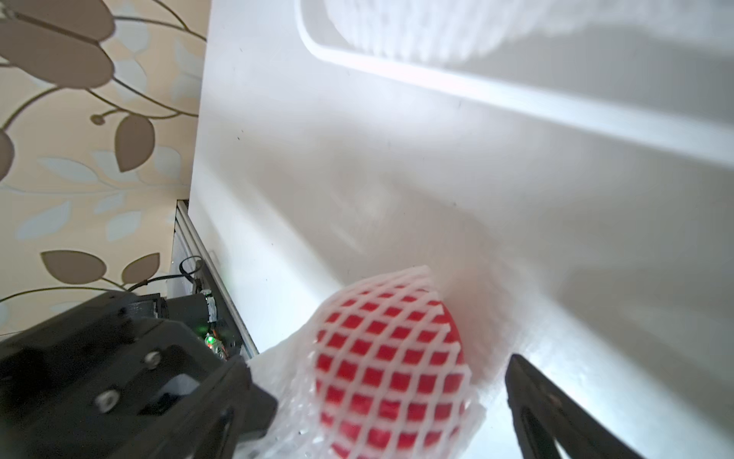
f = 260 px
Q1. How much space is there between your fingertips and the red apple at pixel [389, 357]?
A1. That's about 1.7 centimetres.

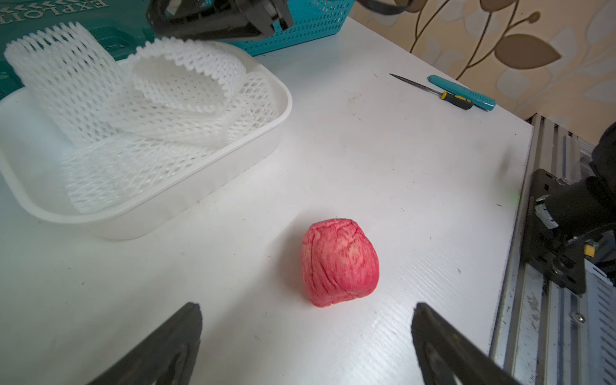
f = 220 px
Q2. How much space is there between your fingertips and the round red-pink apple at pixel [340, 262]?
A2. That's about 7.5 centimetres.

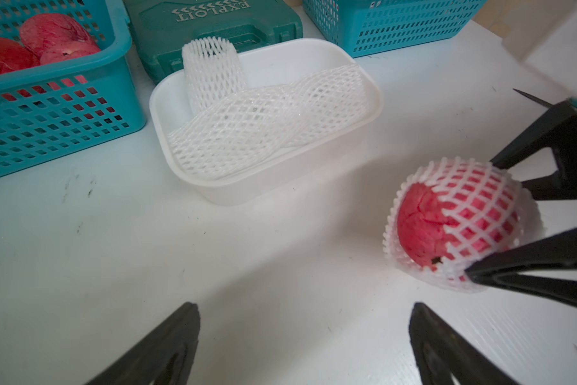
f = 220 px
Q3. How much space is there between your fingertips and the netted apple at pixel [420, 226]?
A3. That's about 10.9 centimetres.

